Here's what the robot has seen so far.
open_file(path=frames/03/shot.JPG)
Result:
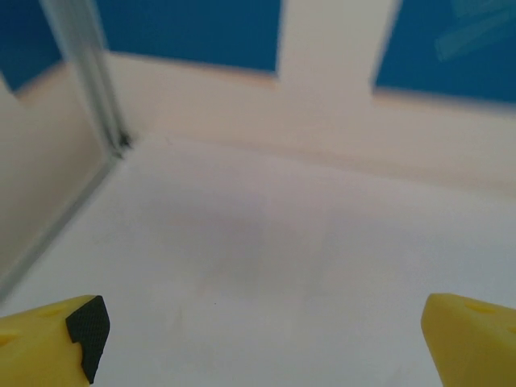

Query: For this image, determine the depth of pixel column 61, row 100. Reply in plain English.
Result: Around 43.5 cm.
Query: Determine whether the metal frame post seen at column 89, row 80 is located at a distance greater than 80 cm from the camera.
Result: Nope.
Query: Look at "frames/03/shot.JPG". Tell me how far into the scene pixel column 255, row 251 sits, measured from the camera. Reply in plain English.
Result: Close to 38.1 cm.
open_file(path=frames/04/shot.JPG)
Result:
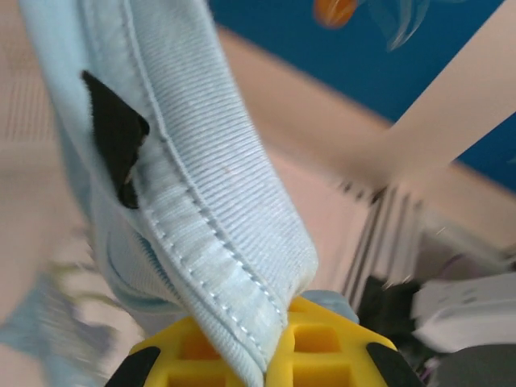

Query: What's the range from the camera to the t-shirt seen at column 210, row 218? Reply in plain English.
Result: It's roughly 6.2 cm from the lens.
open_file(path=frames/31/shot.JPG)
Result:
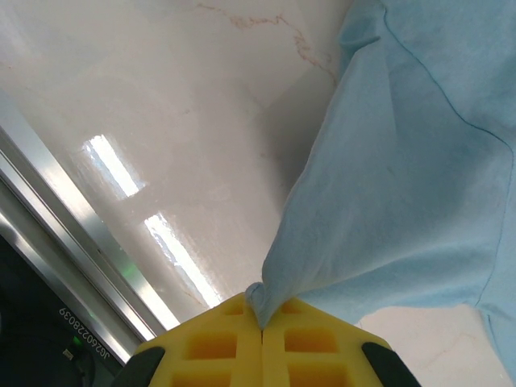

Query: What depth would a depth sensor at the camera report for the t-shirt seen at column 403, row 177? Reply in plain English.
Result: Roughly 18.9 cm from the viewpoint.
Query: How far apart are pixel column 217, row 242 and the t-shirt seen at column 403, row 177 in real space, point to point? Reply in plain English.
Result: ~11.7 cm
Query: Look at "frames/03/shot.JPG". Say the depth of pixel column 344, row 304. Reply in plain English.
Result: It's 34.0 cm away.
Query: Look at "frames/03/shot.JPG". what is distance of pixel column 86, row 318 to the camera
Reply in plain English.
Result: I'd estimate 8.5 cm.
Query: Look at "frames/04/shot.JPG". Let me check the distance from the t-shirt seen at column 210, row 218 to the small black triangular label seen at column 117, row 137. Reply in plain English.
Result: My estimate is 2.3 cm.
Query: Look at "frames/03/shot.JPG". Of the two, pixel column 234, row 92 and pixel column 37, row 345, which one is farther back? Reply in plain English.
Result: Pixel column 234, row 92, by depth.
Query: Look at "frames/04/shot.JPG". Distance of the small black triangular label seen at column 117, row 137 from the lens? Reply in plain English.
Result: I'd say 6.0 cm.
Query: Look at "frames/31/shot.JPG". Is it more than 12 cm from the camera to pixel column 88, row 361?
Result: Yep.
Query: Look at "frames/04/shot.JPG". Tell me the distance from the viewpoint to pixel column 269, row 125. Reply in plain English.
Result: Maybe 67.8 cm.
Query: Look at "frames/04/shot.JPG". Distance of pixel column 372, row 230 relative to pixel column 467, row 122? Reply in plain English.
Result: About 24.0 cm apart.
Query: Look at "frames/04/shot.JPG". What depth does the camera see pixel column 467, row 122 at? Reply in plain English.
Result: 50.2 cm from the camera.
